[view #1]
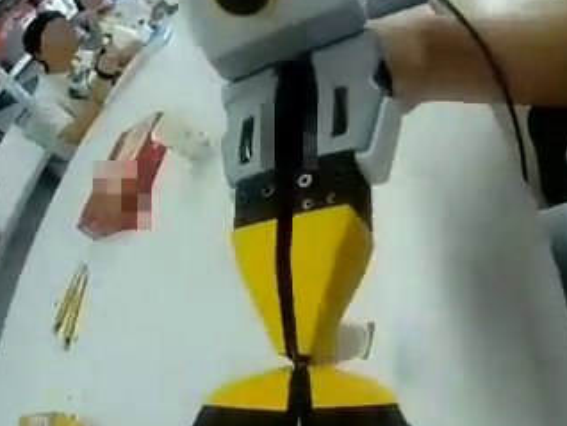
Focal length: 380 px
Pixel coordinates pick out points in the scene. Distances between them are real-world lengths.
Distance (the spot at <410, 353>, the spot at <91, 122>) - 144.8 cm
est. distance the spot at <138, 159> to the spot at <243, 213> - 54.5 cm
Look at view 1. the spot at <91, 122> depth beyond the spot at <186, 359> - 95.4 cm
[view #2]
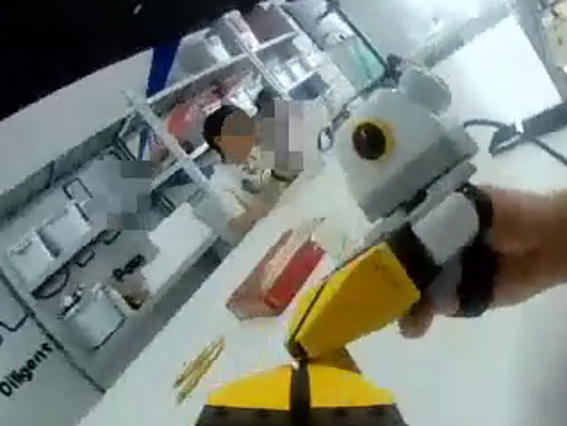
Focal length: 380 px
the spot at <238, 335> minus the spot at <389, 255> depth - 56.7 cm
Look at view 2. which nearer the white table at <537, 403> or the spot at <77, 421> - The white table at <537, 403>
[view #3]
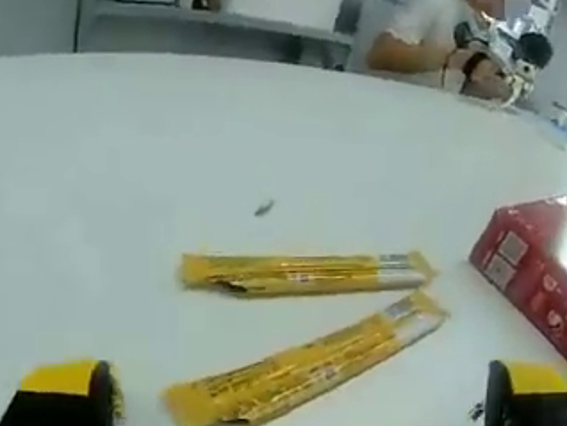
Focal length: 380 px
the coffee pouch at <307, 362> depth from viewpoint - 15.2 cm
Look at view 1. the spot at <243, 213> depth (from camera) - 15.3 cm
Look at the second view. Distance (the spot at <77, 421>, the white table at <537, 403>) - 276.3 cm
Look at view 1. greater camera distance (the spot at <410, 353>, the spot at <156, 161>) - The spot at <156, 161>
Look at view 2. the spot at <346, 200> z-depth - 94.3 cm
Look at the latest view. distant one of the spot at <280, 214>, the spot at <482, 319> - The spot at <280, 214>
